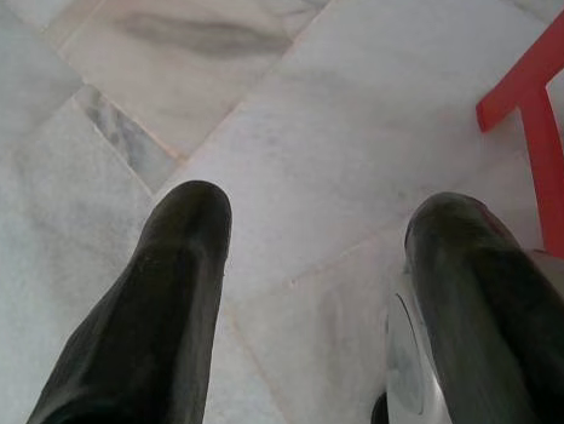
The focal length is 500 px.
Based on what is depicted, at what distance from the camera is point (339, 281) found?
0.561 meters

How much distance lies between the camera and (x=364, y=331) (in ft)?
1.777

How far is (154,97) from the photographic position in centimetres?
66.3

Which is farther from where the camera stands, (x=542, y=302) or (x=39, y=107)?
(x=39, y=107)

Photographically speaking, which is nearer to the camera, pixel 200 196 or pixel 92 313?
pixel 92 313

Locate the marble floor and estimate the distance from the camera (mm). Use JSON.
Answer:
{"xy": [39, 91], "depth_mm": 690}

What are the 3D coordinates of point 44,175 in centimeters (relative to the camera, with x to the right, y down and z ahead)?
(-31.4, -4.9, 64.8)

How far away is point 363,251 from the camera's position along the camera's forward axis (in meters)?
0.569

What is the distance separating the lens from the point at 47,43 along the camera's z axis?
28.22 inches

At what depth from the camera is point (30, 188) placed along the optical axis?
64.4 cm

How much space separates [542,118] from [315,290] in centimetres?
29.3

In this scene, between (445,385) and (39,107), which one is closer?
(445,385)

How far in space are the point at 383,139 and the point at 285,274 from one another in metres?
0.207

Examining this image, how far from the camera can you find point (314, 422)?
0.519 m

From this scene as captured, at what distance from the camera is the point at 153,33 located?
698mm

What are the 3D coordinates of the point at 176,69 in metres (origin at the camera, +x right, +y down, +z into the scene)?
(-0.146, -0.197, 0.673)

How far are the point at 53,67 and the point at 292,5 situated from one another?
0.353 m

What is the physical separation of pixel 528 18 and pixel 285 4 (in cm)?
33.0
